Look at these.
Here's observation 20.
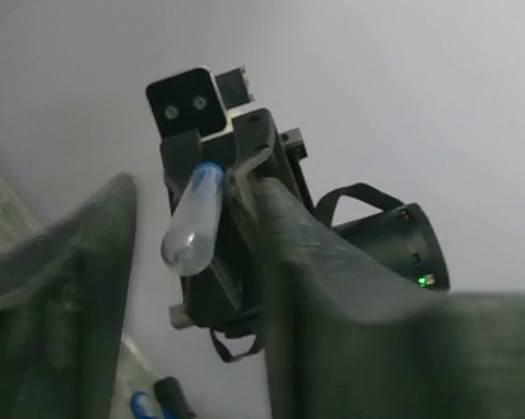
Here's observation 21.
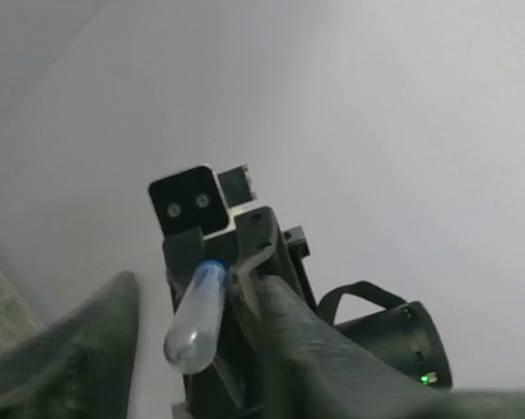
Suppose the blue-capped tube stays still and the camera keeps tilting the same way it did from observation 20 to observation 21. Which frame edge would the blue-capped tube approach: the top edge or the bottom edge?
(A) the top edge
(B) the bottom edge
(B) the bottom edge
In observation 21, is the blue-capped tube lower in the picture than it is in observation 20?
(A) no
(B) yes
(B) yes
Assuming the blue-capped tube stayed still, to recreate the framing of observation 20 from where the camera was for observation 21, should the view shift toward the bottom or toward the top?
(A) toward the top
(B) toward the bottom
(B) toward the bottom
